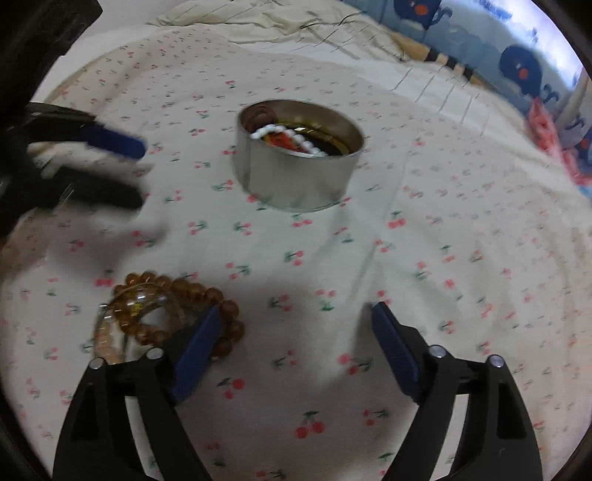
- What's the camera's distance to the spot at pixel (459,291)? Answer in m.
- 0.130 metres
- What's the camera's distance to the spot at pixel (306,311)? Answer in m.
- 0.122 metres
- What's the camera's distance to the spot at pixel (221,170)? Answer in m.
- 0.171 metres
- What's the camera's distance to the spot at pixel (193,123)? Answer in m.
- 0.198 metres
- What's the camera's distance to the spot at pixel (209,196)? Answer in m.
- 0.155 metres
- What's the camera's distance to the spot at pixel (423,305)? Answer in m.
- 0.125 metres
